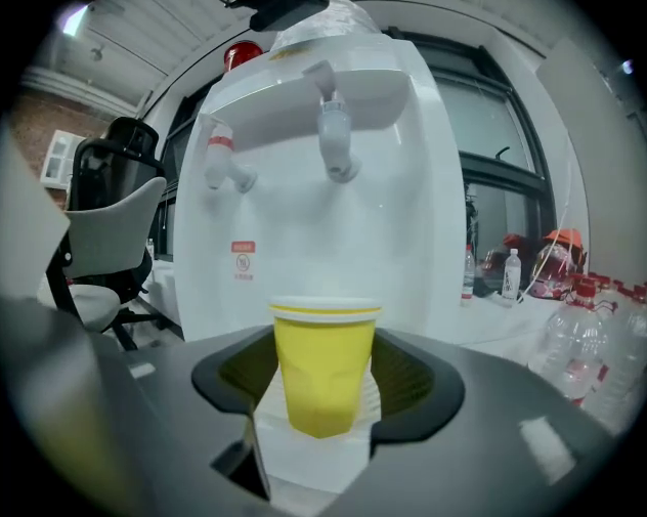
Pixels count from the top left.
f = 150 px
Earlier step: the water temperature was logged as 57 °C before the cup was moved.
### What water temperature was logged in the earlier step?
The water temperature was logged as 57 °C.

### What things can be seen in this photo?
A water dispenser, cup, gripper, chair, plastic bottles and windows.

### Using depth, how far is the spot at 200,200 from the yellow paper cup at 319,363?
20.9 centimetres

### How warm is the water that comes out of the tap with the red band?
I can't tell the water's temperature from a photo.

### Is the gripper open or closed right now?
The gripper is open, with its jaws spread apart around the cup.

